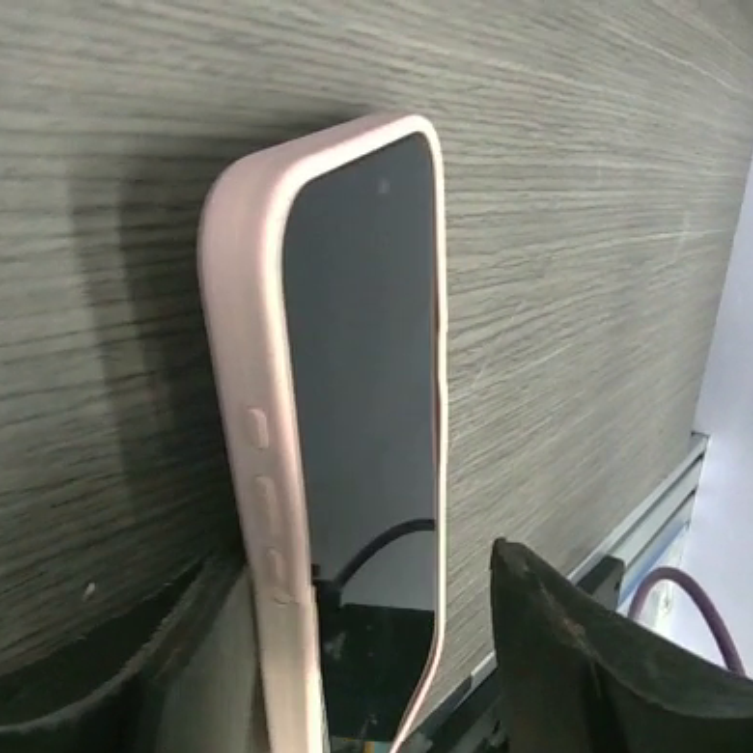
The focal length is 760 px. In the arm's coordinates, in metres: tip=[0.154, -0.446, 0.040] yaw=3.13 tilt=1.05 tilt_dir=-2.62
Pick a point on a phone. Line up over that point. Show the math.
Phone: pixel (323, 226)
Where the gripper would land: (358, 554)
Error right in the image ≈ -0.011 m
Error up in the image ≈ 0.063 m
Image right, in the arm's axes = (cos(yaw), sin(yaw)) = (cos(3.13), sin(3.13)) = (-1.000, 0.012)
Image up, in the arm's axes = (-sin(yaw), cos(yaw)) = (-0.012, -1.000)
Move = error right × image right + error up × image up = -0.011 × (-1.000, 0.012) + 0.063 × (-0.012, -1.000) = (0.010, -0.063) m
Target = tip + move = (0.154, -0.446) + (0.010, -0.063) = (0.164, -0.509) m
Distance to move = √(0.010² + (-0.063)²) = 0.064 m
Lined up already (within 0.02 m)? 0.064 ≥ 0.02, so no
